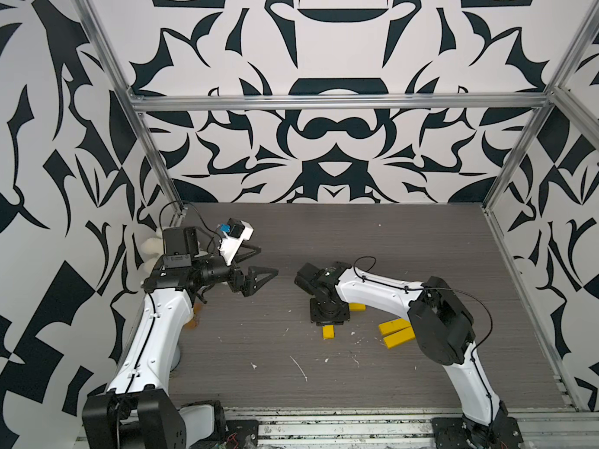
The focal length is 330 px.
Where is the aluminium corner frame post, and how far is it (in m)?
(594, 21), 0.778 m
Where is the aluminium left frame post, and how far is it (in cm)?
(87, 16), 76.1 cm
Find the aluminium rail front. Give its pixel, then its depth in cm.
(559, 436), 77.4 cm
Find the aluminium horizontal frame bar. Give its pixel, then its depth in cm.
(204, 101), 94.9 cm
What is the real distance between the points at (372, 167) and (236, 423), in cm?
86.2
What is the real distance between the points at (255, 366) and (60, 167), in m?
0.653
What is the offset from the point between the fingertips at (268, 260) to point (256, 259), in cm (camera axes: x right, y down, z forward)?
-3.2, -0.3, 1.6
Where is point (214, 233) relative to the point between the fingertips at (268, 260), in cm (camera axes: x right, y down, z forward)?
-8.8, -6.2, -11.5
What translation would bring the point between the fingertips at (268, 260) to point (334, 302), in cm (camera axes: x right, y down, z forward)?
15.1, 8.6, -5.3
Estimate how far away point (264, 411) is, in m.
0.817
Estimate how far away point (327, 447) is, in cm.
74.8
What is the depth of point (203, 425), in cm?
61.5
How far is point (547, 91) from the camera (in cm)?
92.8
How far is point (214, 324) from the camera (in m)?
0.936
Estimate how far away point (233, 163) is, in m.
1.127
